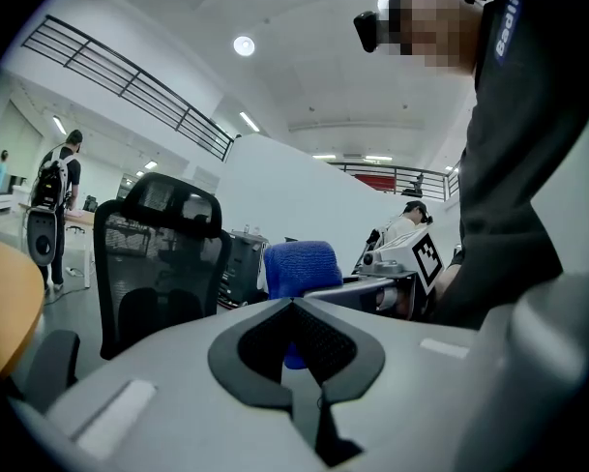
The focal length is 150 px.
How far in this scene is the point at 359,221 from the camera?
213.0 cm

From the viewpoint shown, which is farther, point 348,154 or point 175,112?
point 348,154

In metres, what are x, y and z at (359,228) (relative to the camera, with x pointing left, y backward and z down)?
(-0.984, -2.118, -0.104)

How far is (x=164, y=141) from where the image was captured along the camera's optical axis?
6.927 feet

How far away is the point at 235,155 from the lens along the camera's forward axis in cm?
343.9

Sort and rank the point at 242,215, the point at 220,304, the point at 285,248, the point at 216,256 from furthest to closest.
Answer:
the point at 242,215 > the point at 220,304 > the point at 216,256 > the point at 285,248

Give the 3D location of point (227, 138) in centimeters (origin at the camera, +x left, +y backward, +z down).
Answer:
(198.2, -358.2, -288.9)

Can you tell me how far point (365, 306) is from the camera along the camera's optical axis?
0.436ft

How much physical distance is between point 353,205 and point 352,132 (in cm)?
522.6

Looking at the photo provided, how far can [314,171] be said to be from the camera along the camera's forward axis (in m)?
2.491

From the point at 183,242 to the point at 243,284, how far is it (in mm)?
1553

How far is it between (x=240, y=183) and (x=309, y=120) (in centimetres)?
463.9

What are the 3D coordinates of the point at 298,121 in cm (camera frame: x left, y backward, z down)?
(-20.3, -536.1, -503.1)

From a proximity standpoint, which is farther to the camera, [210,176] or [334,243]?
[210,176]

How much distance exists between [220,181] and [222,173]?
23.7 centimetres

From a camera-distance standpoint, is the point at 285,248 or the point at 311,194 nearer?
the point at 285,248

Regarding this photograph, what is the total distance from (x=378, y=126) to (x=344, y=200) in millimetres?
5058

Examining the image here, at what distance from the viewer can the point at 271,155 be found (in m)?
2.936

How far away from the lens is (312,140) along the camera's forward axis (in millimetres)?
6318

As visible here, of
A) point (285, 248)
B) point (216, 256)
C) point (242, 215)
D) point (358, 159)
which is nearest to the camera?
point (285, 248)

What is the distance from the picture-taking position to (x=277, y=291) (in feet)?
0.469

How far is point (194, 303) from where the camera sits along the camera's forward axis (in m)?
0.480

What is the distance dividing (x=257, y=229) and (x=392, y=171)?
4.168 metres
